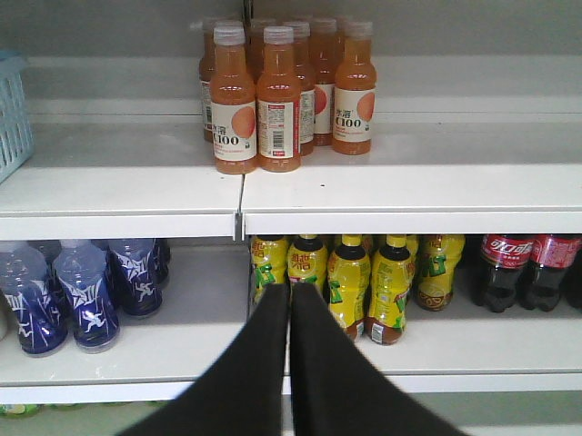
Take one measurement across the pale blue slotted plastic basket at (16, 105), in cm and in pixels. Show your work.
Real size ≈ 16.1 cm
Endpoints: (16, 52), (16, 168)
Size in pixels = 168 - 52 = 116 px
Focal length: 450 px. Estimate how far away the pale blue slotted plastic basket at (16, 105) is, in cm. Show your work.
Depth = focal length · real size / size in pixels = 450 · 16.1 / 116 = 62.5 cm
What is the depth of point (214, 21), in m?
0.77
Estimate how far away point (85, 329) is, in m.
0.72
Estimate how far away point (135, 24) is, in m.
0.78
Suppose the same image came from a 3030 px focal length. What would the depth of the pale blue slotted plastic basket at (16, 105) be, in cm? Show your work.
Depth = focal length · real size / size in pixels = 3030 · 16.1 / 116 = 420.5 cm
